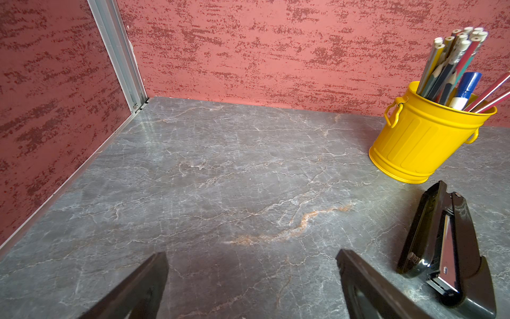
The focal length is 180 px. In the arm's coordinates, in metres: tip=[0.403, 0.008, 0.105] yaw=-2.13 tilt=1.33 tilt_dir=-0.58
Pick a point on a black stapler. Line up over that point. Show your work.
Black stapler: pixel (440, 255)
Where the gripper would land: (244, 307)
Gap right in the image: about 0.194 m
Gap up in the image: about 0.037 m
Image right, in the arm's axes = (cos(yaw), sin(yaw)) = (cos(-2.13), sin(-2.13)) = (-0.531, -0.848)
Image up, in the arm's axes = (-sin(yaw), cos(yaw)) = (0.848, -0.531)
Move = gap right * image right + gap up * image up = 0.194 * (-0.531, -0.848) + 0.037 * (0.848, -0.531) = (-0.072, -0.184) m
Goal = tip + move = (0.403, 0.008) + (-0.072, -0.184) = (0.331, -0.176) m
Distance to move = sqrt((-0.072)^2 + (-0.184)^2) = 0.198 m
Lined up to begin with (within 0.02 m)? 0.198 >= 0.02, so no
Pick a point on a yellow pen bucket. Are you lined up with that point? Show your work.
Yellow pen bucket: pixel (425, 131)
Where the gripper would land: (244, 307)
Gap right in the image: about 0.226 m
Gap up in the image: about 0.159 m
Image right, in the arm's axes = (cos(yaw), sin(yaw)) = (cos(-2.13), sin(-2.13)) = (-0.531, -0.848)
Image up, in the arm's axes = (-sin(yaw), cos(yaw)) = (0.848, -0.531)
Move = gap right * image right + gap up * image up = 0.226 * (-0.531, -0.848) + 0.159 * (0.848, -0.531) = (0.015, -0.276) m
Goal = tip + move = (0.403, 0.008) + (0.015, -0.276) = (0.418, -0.268) m
Distance to move = sqrt(0.015^2 + (-0.276)^2) = 0.276 m
Lined up (within 0.02 m)? 0.276 >= 0.02, so no
